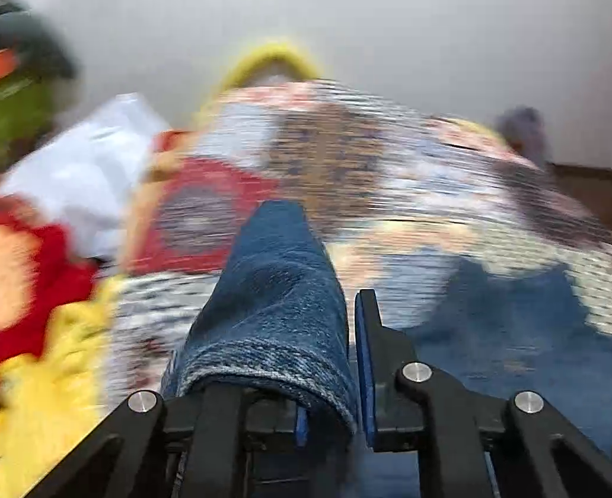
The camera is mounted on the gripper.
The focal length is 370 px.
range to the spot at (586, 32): 1117 mm
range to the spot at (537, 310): 319 mm
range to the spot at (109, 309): 377 mm
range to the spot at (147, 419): 62 mm
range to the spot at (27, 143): 1078 mm
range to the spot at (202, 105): 1389 mm
